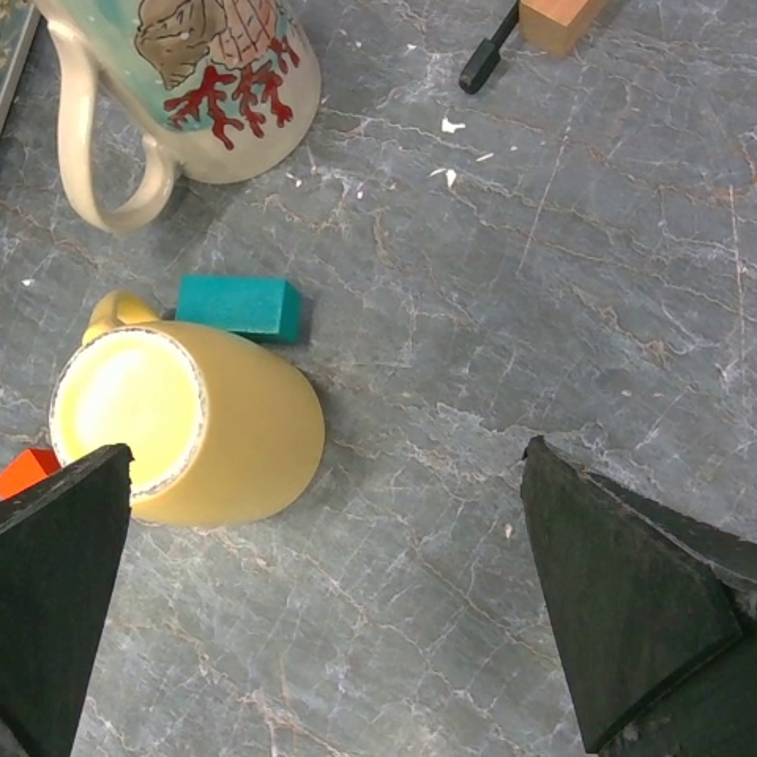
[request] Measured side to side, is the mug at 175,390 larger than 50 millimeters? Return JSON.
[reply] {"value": true}
